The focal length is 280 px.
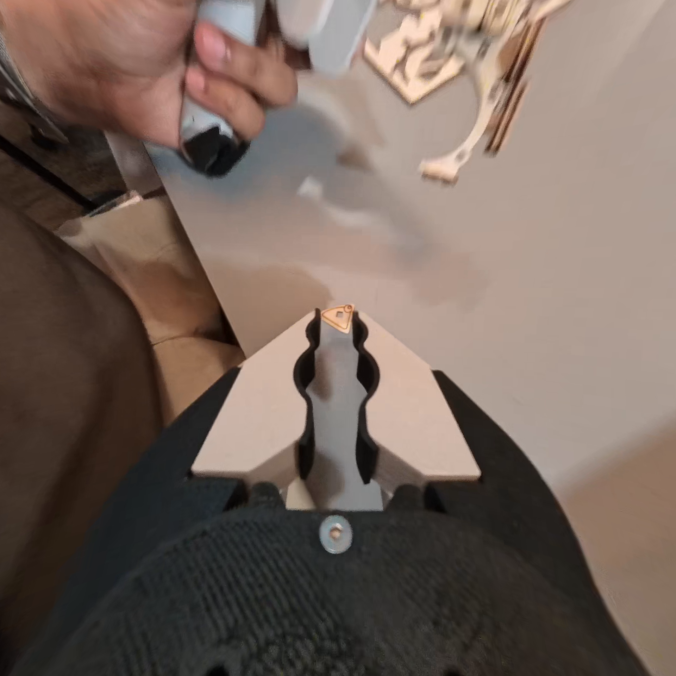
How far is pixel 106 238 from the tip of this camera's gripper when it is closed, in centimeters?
27.4

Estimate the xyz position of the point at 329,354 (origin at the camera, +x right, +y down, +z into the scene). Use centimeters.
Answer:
(-0.5, 1.0, 17.1)

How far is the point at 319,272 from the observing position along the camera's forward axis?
18.1 centimetres

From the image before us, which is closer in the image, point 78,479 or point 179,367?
point 78,479

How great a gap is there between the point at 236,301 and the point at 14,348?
11.7 cm

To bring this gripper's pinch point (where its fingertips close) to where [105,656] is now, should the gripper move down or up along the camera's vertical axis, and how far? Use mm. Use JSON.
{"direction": "down", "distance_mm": 57}

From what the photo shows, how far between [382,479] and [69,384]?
0.646 ft

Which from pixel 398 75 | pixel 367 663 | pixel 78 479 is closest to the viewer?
pixel 367 663

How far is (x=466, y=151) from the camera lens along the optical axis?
0.130 m

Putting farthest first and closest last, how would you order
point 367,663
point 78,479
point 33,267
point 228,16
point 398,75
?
point 398,75 > point 33,267 > point 78,479 > point 228,16 > point 367,663

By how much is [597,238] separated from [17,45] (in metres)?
0.337

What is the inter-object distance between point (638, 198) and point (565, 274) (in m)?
0.075

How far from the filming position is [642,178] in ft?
0.615

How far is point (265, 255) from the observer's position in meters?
0.184

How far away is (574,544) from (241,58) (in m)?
0.213

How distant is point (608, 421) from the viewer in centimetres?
16.1

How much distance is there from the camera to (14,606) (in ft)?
0.423

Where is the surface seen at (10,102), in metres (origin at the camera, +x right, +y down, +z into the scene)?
(-0.185, -0.133, 0.160)

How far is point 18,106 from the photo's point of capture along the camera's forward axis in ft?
0.531

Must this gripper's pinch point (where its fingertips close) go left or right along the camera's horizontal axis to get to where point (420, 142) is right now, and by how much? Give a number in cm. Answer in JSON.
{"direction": "right", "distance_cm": 5.7}

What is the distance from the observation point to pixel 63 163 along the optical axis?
104.0 centimetres

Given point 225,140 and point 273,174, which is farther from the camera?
point 273,174

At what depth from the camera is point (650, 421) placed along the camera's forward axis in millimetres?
160

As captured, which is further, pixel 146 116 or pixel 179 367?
pixel 179 367

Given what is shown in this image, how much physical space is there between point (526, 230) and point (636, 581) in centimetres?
20.0

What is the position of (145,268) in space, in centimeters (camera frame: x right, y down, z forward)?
(-17.9, -6.4, 26.4)

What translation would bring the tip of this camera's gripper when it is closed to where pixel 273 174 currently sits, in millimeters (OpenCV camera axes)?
(-45, -97, 42)
